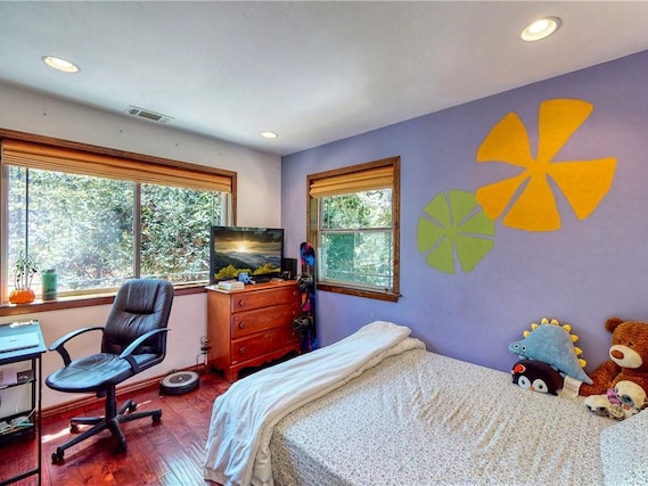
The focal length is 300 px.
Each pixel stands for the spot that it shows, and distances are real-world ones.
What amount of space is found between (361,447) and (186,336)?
2.30 m

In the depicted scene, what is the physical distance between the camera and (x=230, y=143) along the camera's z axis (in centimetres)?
331

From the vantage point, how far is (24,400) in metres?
2.05

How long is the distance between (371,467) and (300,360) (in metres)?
0.91

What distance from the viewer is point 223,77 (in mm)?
1953

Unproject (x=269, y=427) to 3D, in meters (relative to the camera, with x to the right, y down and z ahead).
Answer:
(-0.26, 0.87, 1.39)

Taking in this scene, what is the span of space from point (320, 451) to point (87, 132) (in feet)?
9.34

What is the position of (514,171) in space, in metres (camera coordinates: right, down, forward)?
(1.33, -0.51, 2.18)

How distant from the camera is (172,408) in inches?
93.0

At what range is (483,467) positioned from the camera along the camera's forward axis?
121 centimetres

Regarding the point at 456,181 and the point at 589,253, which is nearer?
the point at 589,253

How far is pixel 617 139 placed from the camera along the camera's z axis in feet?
6.08

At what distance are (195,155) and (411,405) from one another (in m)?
2.90

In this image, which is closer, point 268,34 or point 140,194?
point 268,34

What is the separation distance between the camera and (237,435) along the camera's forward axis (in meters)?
1.49

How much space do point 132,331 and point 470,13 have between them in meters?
2.90

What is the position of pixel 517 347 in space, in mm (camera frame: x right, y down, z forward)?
(1284, 700, 2071)

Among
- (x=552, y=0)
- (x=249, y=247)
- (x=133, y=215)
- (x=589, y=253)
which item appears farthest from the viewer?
(x=249, y=247)

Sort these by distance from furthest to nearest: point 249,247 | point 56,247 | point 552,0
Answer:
point 249,247 > point 56,247 > point 552,0

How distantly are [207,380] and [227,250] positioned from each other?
4.23ft

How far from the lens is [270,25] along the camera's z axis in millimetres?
1483

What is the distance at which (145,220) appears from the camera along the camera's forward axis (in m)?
2.78

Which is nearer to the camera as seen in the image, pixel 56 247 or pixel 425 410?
pixel 425 410
